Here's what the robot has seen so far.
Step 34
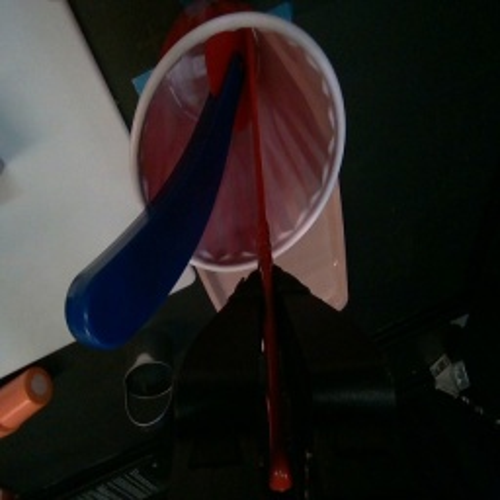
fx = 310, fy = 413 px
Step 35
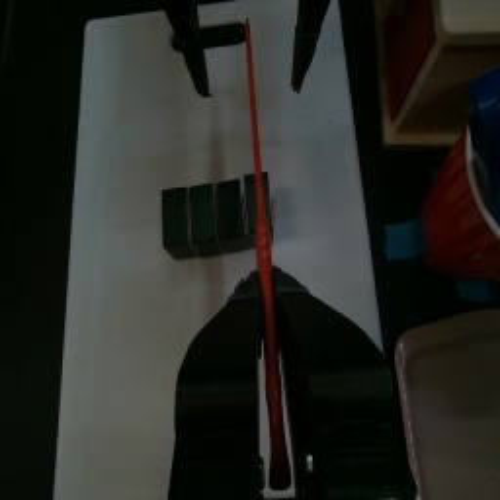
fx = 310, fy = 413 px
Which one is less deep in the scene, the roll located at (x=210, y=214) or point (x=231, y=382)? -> point (x=231, y=382)
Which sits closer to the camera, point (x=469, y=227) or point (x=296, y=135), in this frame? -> point (x=469, y=227)
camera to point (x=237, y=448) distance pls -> about 7.0 centimeters
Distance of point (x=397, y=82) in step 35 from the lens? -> about 25.7 centimeters
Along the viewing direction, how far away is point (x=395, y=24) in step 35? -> about 25.8 centimeters
